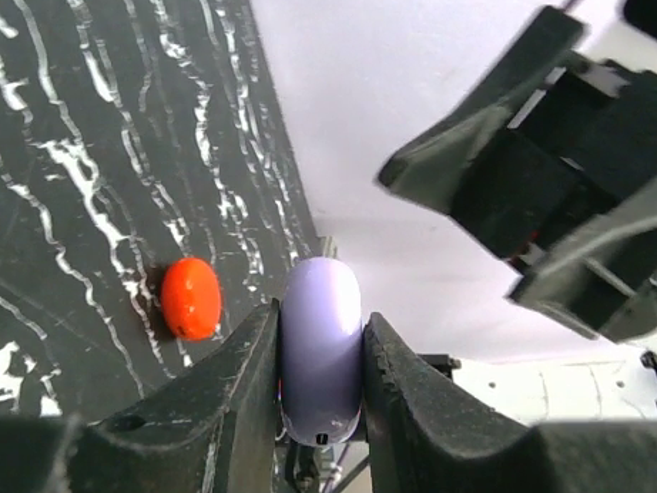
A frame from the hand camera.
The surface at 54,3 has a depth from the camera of 26.4 cm.
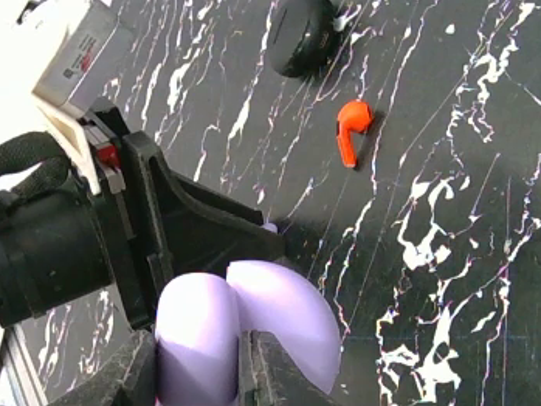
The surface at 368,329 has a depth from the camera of 28.3 cm.
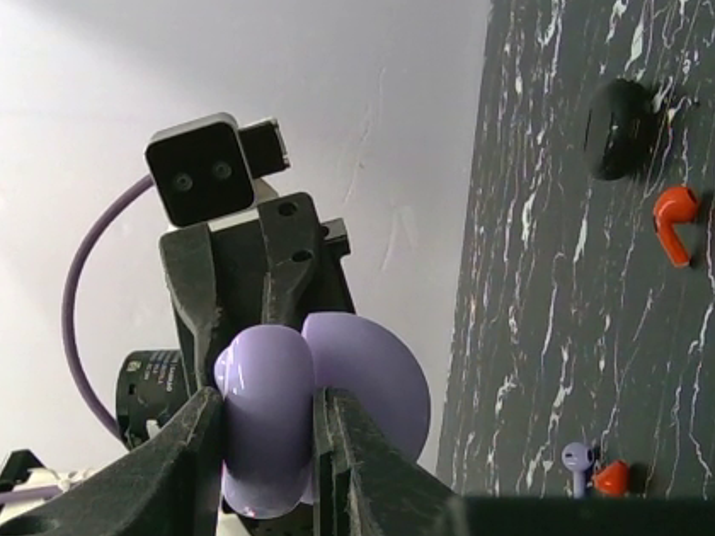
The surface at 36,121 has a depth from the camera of 78.1 cm.
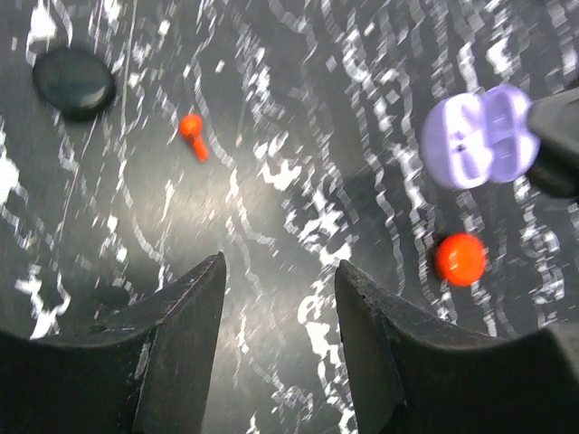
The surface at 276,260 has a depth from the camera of 28.6 cm.
